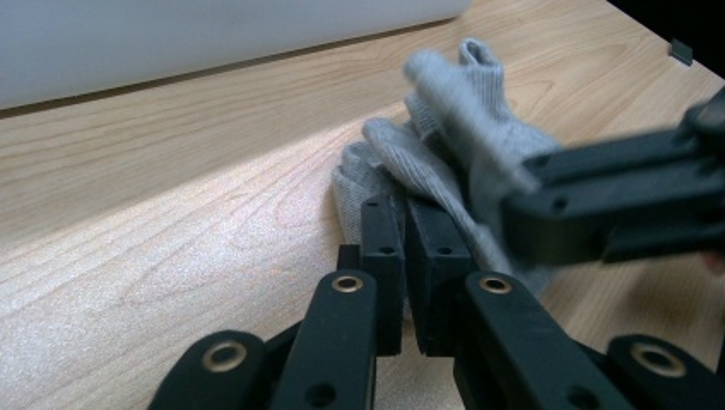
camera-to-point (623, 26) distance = 34.0 centimetres
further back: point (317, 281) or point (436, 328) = point (317, 281)
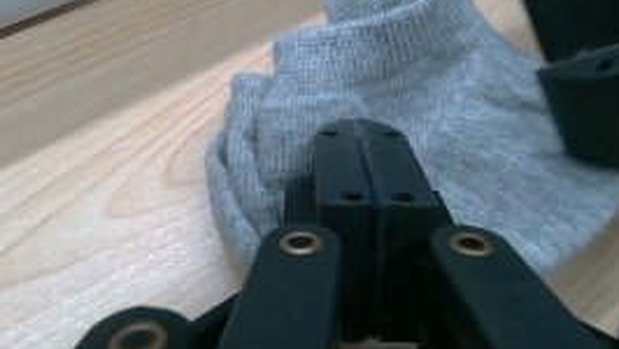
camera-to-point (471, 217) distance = 9.5 centimetres
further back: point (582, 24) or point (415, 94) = point (582, 24)
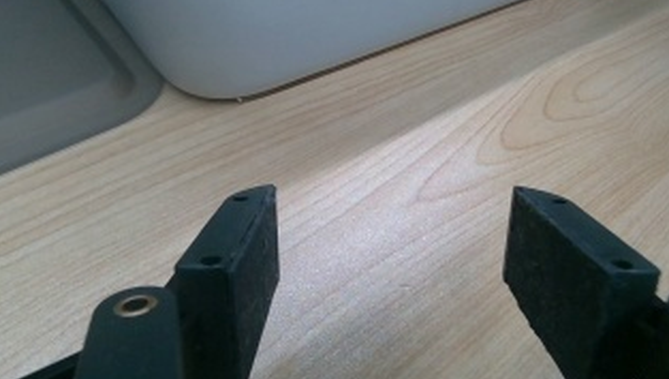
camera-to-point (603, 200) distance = 15.9 centimetres
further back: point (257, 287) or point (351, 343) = point (351, 343)
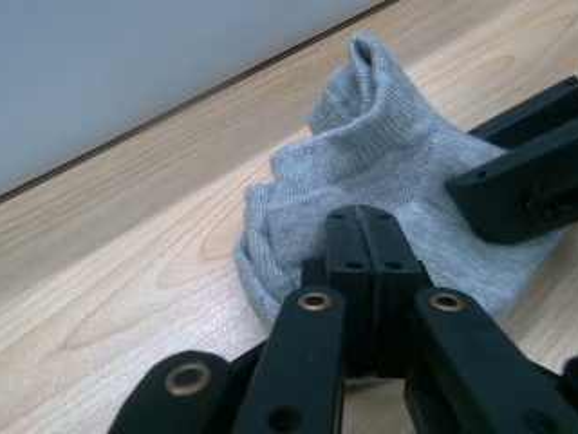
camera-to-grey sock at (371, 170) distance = 9.3 centimetres
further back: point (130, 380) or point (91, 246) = point (91, 246)
